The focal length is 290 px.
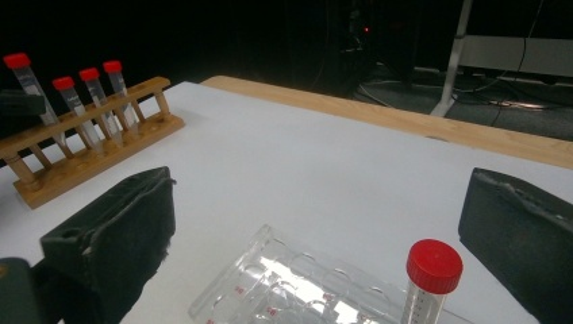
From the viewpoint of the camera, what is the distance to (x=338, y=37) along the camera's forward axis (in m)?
1.55

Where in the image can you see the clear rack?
(270,284)

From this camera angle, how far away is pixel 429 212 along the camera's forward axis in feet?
0.98

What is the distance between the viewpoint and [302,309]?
0.546ft

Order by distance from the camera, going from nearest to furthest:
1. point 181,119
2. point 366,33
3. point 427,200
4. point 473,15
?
point 427,200
point 181,119
point 473,15
point 366,33

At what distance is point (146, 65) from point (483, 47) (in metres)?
1.60

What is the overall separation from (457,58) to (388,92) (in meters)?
0.48

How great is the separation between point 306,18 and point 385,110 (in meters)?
1.18

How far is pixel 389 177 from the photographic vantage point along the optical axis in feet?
1.14

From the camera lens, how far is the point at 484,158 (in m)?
0.35

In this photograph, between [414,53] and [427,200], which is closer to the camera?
[427,200]

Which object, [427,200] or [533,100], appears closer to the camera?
[427,200]

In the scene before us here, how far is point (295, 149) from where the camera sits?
41.6cm

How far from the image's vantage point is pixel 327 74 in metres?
1.65

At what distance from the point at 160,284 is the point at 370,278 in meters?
0.19

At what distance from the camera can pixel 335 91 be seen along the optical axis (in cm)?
169.7

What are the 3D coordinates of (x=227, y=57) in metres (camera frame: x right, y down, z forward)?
(-0.328, -0.585, 1.648)

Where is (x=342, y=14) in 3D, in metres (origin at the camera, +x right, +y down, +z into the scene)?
(0.338, -0.880, 1.748)
